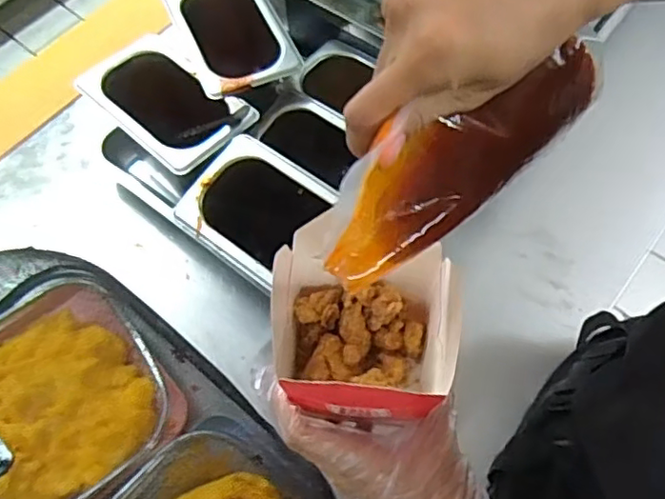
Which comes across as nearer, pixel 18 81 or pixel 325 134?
pixel 325 134

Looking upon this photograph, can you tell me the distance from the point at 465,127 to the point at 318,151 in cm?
38.2

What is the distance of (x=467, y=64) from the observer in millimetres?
270

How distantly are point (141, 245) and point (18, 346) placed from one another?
174mm

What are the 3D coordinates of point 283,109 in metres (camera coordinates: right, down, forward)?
(-0.055, -0.159, 0.694)

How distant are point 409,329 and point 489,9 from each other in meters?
0.227

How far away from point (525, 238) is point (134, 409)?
0.465 m

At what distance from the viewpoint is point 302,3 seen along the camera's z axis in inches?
30.04

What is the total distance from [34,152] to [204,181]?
1.122ft

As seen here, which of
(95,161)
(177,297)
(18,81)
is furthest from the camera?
(18,81)

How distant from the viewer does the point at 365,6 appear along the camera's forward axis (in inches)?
28.82

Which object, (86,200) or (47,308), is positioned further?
(86,200)

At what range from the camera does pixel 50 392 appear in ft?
1.955

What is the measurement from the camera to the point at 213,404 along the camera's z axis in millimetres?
634

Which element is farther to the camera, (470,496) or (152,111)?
(152,111)

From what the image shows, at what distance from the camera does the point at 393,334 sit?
424 mm

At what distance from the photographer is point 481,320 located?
0.708m

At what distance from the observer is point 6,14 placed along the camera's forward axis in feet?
7.321

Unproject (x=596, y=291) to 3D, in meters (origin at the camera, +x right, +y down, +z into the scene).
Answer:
(0.298, 0.048, 0.694)

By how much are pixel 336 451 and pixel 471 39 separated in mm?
258

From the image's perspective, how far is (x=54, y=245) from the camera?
744 millimetres

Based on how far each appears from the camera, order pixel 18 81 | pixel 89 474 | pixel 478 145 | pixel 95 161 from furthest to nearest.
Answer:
pixel 18 81, pixel 95 161, pixel 89 474, pixel 478 145

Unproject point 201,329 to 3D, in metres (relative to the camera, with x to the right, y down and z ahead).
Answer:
(-0.144, 0.088, 0.678)
